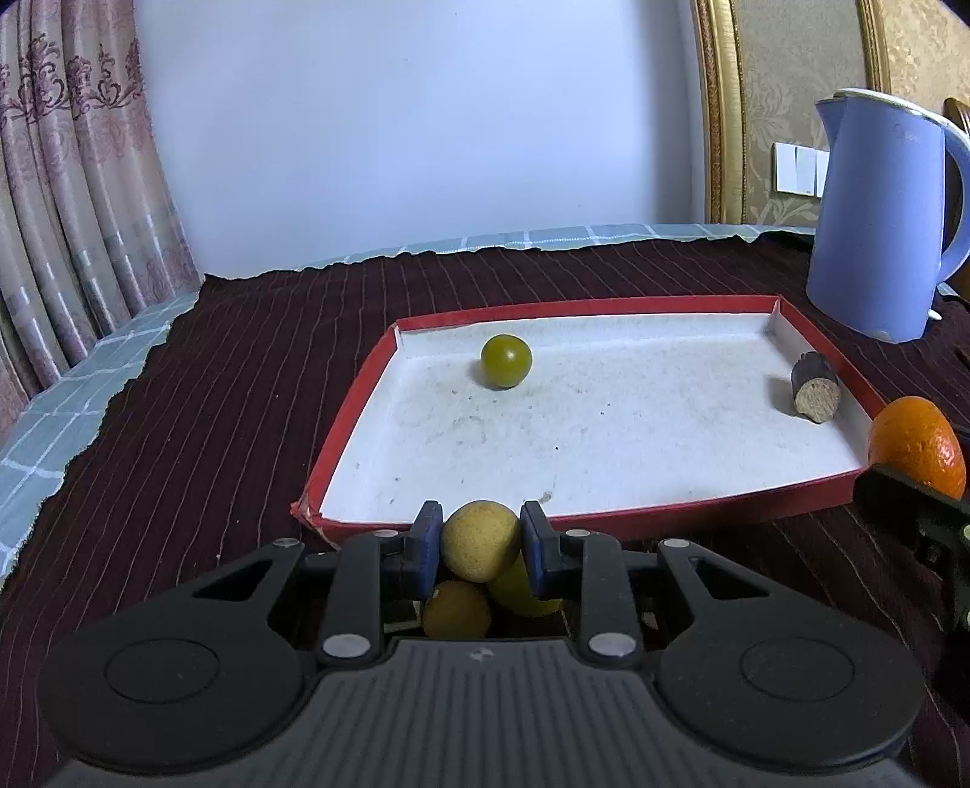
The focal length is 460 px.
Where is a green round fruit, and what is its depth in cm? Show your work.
Pixel: (506, 360)
Opposite edges: (505, 334), (505, 390)
Apparent size = 390 - 334 = 56 px
Physical size ~ 3.6 cm
Depth = focal length * physical size / apparent size = 460 * 3.6 / 56 = 29.6 cm
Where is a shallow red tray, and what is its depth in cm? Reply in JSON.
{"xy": [339, 436], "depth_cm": 24.0}
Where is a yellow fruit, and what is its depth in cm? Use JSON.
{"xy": [480, 539], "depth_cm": 12.9}
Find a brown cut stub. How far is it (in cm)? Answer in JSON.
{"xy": [815, 393], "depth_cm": 21.9}
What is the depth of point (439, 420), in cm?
28.4
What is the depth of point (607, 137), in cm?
70.3
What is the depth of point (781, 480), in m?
0.20
